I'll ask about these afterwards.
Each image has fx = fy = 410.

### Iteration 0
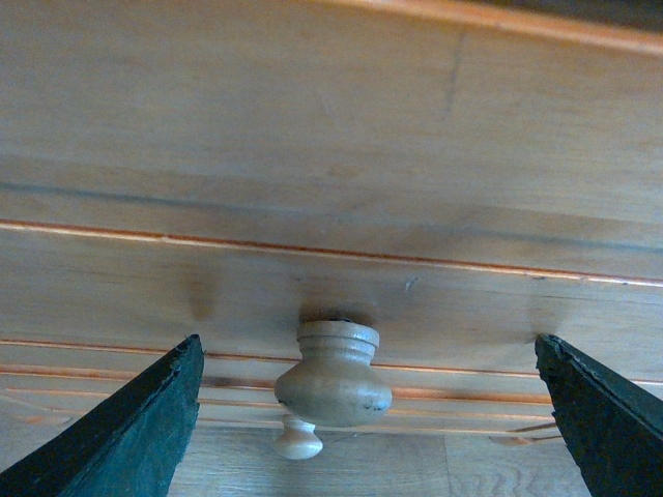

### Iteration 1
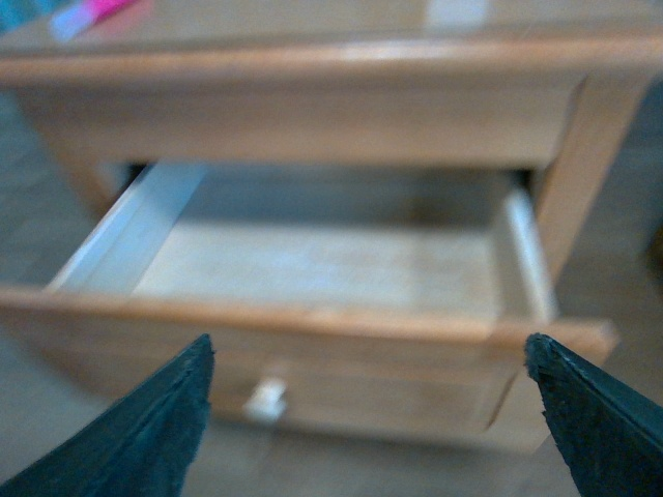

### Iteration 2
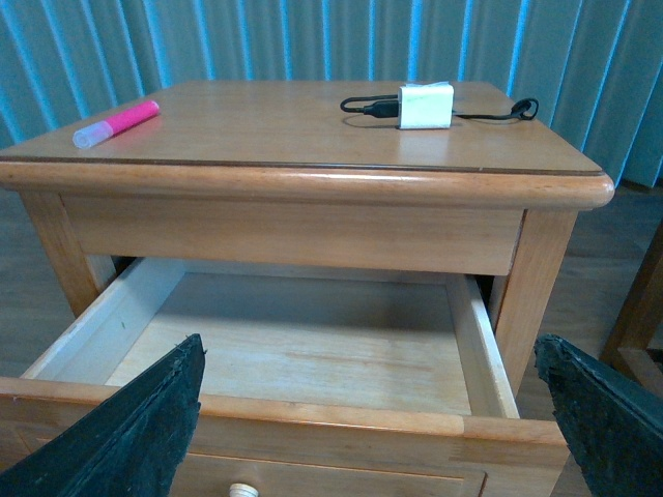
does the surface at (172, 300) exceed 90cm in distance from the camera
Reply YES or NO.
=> NO
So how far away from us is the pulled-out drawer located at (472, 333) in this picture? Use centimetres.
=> 36.7
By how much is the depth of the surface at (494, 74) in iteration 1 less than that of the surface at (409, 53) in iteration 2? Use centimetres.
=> 103.7
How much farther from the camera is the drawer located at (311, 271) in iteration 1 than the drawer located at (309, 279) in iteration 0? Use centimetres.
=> 32.0
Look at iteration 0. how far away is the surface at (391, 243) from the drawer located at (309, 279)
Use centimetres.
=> 1.8
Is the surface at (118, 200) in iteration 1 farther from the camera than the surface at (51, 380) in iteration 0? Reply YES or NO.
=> YES
